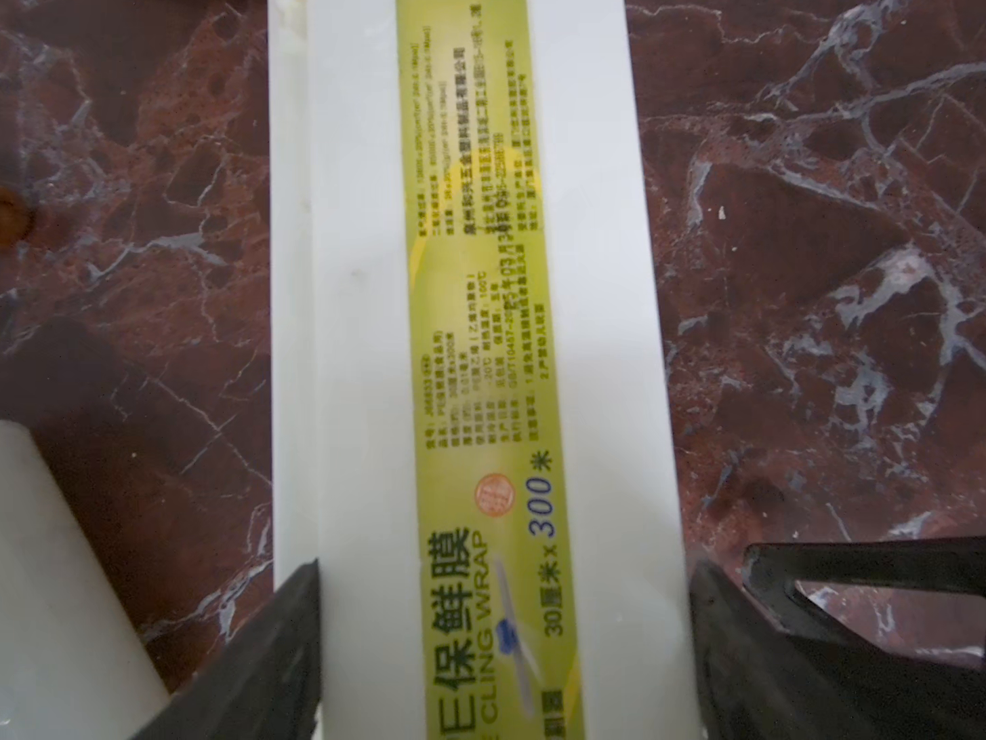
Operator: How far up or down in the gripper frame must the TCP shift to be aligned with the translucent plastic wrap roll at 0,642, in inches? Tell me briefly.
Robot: Go 1.2 inches down.
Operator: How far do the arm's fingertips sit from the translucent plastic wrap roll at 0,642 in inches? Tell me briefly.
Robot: Estimated at 5.3 inches.
